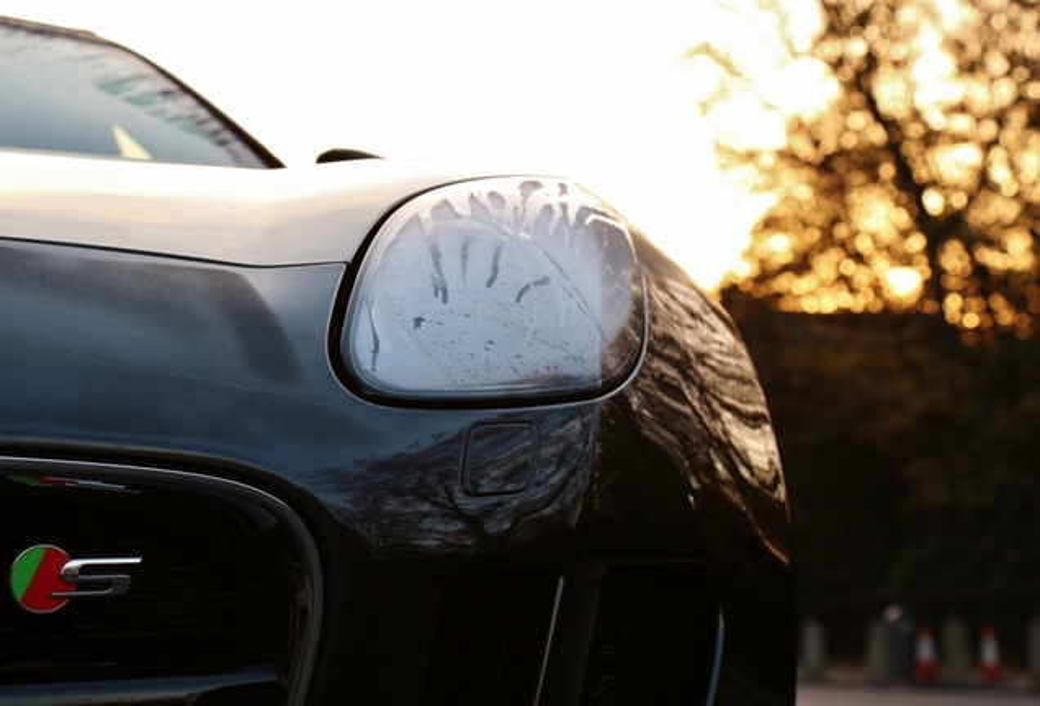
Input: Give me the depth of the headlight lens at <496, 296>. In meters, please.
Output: 1.74 m
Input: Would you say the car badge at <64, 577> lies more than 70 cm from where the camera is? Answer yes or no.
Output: yes
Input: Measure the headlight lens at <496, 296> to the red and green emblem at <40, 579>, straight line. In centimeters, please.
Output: 41 cm
